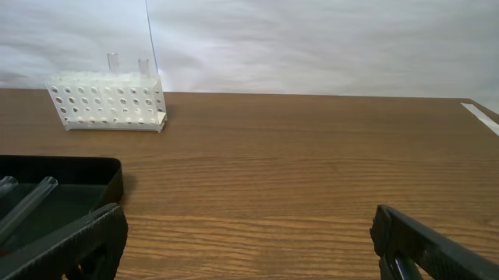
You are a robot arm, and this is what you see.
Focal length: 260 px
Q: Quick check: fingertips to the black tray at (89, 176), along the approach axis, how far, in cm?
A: About 17.2 cm, forward only.
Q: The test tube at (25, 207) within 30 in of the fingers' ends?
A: Yes
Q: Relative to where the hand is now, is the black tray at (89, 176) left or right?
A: Confirmed: left.
